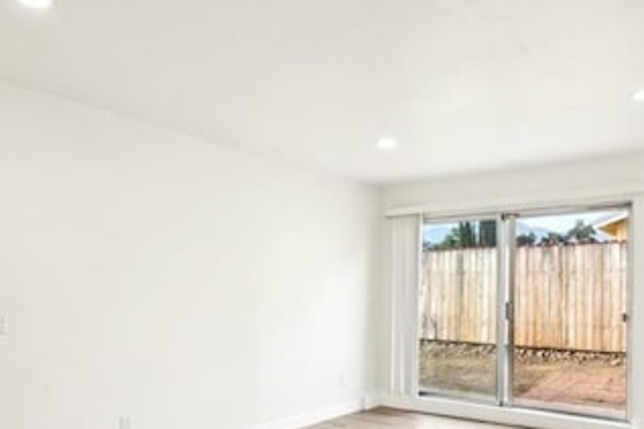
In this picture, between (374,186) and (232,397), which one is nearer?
(232,397)

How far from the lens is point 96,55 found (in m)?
3.07

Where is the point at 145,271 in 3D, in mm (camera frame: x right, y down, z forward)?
(-1293, 448, 4015)

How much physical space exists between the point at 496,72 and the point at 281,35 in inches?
48.3

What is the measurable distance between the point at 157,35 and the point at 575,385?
4.88 metres

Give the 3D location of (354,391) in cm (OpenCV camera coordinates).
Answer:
(37, 201, 582)

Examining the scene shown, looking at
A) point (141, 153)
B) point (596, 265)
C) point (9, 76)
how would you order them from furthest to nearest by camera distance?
point (596, 265) > point (141, 153) > point (9, 76)

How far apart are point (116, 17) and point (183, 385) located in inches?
105

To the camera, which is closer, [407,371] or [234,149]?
[234,149]

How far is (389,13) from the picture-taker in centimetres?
253

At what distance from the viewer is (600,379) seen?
5064mm

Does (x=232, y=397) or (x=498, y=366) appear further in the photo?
(x=498, y=366)

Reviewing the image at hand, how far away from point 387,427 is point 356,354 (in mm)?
1075

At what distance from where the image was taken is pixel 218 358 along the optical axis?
4.42m

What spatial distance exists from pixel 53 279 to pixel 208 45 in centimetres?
181

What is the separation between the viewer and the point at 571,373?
522cm

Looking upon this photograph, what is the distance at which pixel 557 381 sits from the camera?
5.28 metres

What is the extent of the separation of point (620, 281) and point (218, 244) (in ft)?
12.2

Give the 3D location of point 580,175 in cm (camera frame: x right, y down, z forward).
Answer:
(241, -33, 500)

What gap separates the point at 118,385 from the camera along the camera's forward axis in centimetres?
374

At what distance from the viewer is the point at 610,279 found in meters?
4.98

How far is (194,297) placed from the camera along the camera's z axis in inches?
170

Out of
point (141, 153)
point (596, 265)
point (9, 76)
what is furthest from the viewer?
point (596, 265)
